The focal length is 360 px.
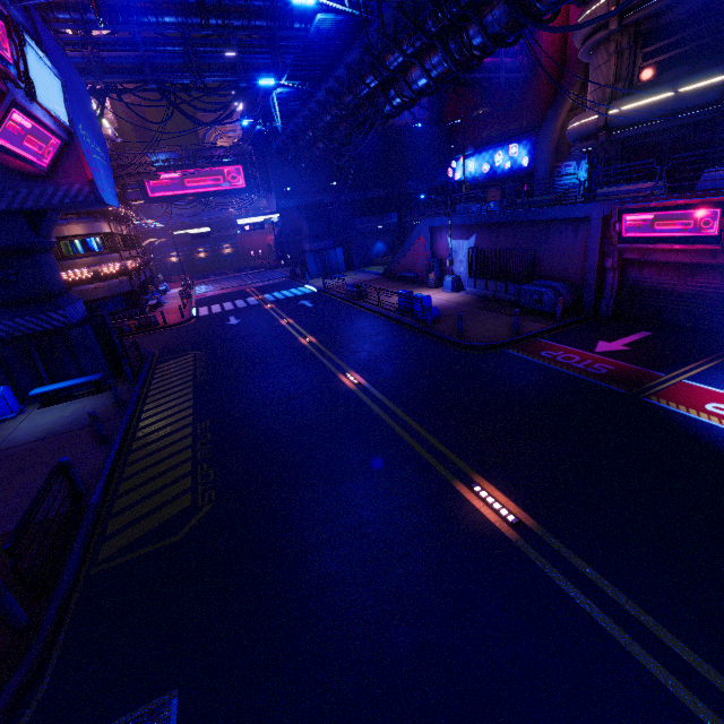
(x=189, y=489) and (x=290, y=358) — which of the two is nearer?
(x=189, y=489)

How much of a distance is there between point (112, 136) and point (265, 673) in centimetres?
5041

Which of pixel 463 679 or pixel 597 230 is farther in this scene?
pixel 597 230

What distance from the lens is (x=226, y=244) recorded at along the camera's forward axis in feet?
241

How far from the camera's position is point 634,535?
6176 mm

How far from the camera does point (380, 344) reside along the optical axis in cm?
1694

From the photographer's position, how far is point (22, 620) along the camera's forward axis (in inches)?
230

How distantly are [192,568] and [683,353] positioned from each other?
15385 mm

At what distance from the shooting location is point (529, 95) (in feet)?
100

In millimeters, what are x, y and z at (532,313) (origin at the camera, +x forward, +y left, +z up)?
(17469, -8216, 2320)

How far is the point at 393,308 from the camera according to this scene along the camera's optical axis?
72.8 feet

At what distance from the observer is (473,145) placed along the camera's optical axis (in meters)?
37.6

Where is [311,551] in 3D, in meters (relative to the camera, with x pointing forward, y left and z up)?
(6.77, 0.94, -3.54)

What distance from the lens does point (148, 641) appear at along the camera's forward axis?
562 cm

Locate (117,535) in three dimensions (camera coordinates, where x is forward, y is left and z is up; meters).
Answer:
(7.83, 5.30, -3.76)

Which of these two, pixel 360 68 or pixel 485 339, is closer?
pixel 485 339

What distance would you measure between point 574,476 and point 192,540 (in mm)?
8022

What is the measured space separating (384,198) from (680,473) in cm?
4031

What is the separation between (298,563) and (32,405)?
15.5 meters

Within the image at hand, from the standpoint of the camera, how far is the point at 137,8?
63.2 ft

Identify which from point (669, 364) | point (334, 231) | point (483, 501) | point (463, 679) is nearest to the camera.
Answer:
point (463, 679)

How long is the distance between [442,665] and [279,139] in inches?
1351

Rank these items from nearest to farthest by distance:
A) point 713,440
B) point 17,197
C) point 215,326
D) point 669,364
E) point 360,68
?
point 713,440 < point 669,364 < point 17,197 < point 360,68 < point 215,326
